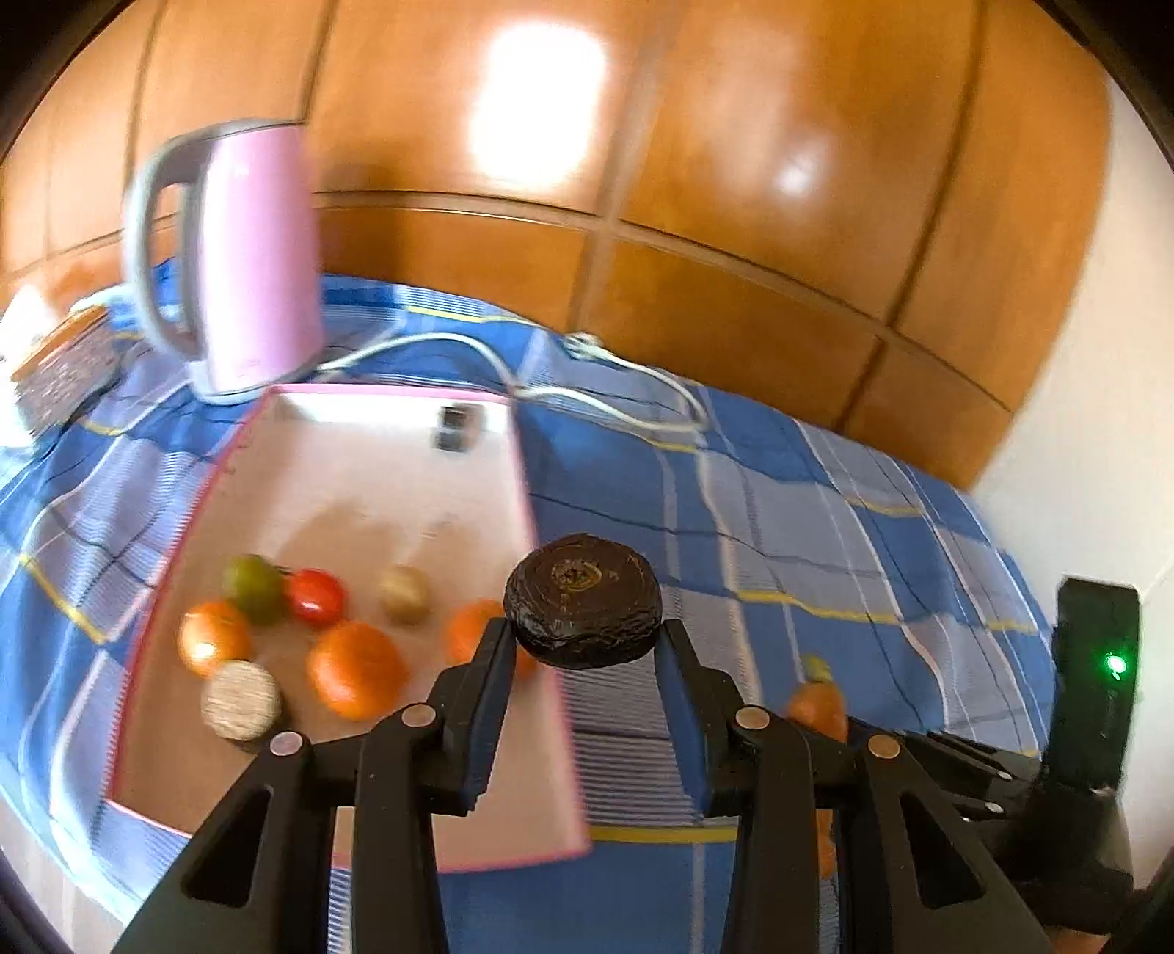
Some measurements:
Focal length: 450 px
<question>Looking at this photo, which side of the dark wrinkled avocado holds the green tomato @ (x=254, y=584), left or right? Format: JSON</question>
<answer>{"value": "left"}</answer>
<question>With pixel columns counted from the left edge, is the pink-edged white tray @ (x=332, y=478)'s column minus the centre column negative or positive? Format: JSON</question>
<answer>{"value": "negative"}</answer>
<question>With x increasing toward the image's left edge, which of the green tomato @ (x=254, y=584) or the dark wrinkled avocado has the larger x? Format: JSON</question>
<answer>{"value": "the green tomato"}</answer>
<question>Between saying the red tomato @ (x=315, y=594) is on the photo's right and saying it is on the photo's left, which is accurate, the first or the second? Format: JSON</question>
<answer>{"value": "the second"}</answer>
